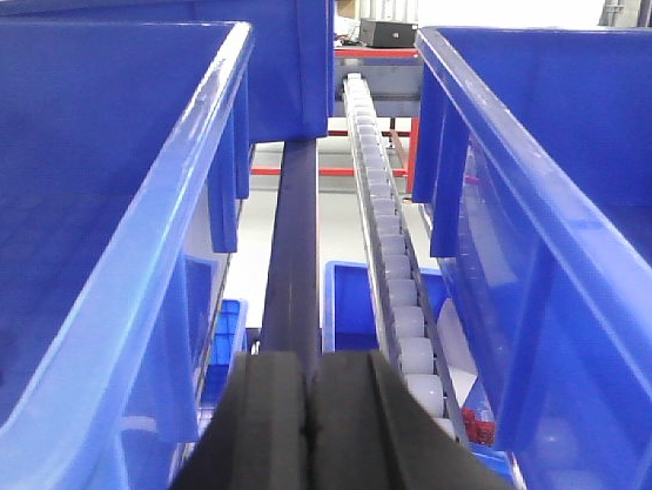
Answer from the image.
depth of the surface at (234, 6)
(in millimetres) The surface at (234, 6) sits about 578 mm away.
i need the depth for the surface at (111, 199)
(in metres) Roughly 0.566 m.
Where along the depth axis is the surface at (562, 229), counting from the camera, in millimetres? Maybe 214 mm.
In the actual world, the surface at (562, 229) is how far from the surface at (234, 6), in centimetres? Roughly 46.8 cm.
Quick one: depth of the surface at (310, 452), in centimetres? Close to 8.4 cm.
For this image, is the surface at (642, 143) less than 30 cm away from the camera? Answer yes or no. No
